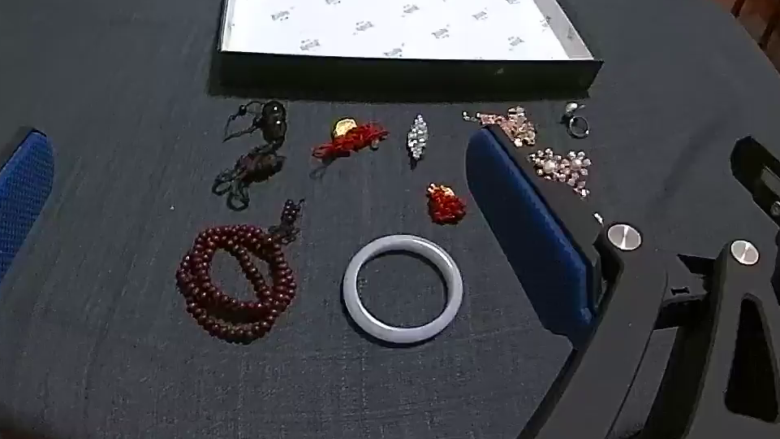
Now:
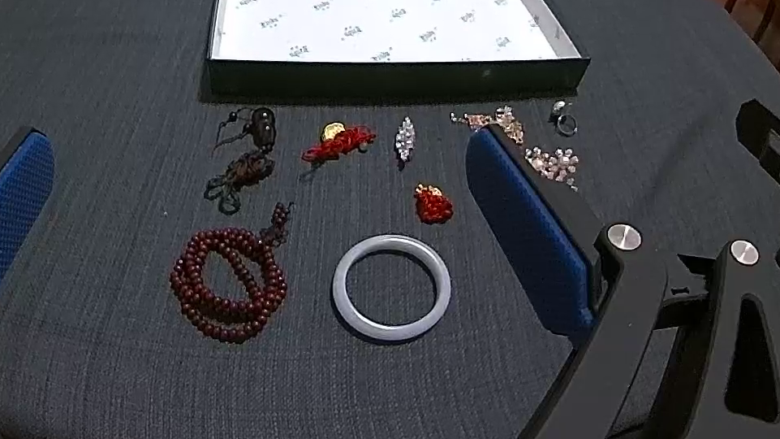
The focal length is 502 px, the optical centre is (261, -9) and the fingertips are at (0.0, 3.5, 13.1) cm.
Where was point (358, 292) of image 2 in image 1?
[369, 292]
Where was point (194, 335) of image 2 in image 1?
[200, 333]
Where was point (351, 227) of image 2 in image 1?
[362, 225]
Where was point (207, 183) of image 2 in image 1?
[215, 177]
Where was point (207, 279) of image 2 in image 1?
[214, 277]
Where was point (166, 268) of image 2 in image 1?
[173, 264]
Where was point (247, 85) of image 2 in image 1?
[257, 78]
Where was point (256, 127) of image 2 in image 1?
[267, 121]
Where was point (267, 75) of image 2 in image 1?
[278, 68]
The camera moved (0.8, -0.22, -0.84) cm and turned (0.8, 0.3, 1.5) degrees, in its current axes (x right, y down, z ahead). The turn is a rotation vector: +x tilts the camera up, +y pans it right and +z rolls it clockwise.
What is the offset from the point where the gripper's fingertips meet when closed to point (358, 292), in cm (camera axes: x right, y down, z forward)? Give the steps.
In image 1: (369, 292)
Lens distortion: too large to triangulate
Depth by eye: about 24.6 cm
Right of the camera: about 5.6 cm
Down from the camera: about 17.2 cm
From the fingertips = (right, down, depth) - fingertips = (5.6, 17.2, 24.6) - (0.0, 3.5, 13.1) = (5.6, 13.7, 11.5) cm
Would the fingertips close on that exact spot? no
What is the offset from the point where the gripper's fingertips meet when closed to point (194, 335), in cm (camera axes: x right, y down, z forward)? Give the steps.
In image 1: (200, 333)
Lens distortion: too large to triangulate
Depth by eye: about 22.3 cm
Right of the camera: about -3.6 cm
Down from the camera: about 18.5 cm
From the fingertips = (right, down, depth) - fingertips = (-3.6, 18.5, 22.3) - (0.0, 3.5, 13.1) = (-3.6, 15.0, 9.2) cm
Would the fingertips close on that exact spot? no
